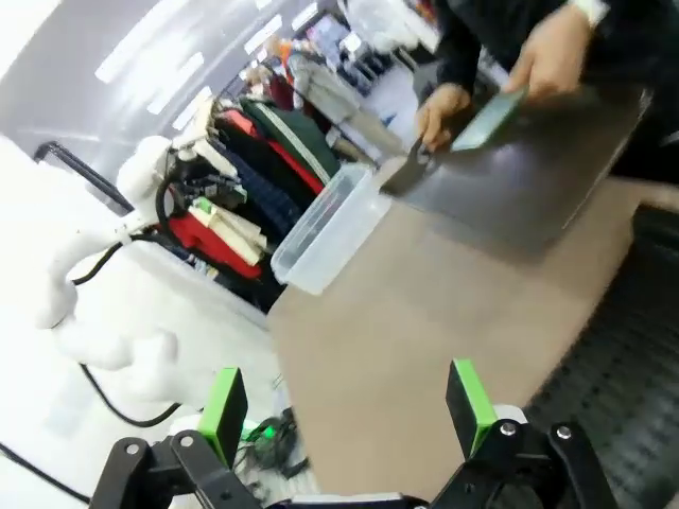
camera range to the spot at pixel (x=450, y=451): 37.8 centimetres
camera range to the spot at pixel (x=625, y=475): 20.1 centimetres
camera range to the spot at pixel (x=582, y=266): 38.0 centimetres
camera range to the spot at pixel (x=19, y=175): 143.3 centimetres
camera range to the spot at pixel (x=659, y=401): 21.6 centimetres
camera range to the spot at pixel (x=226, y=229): 199.7 centimetres
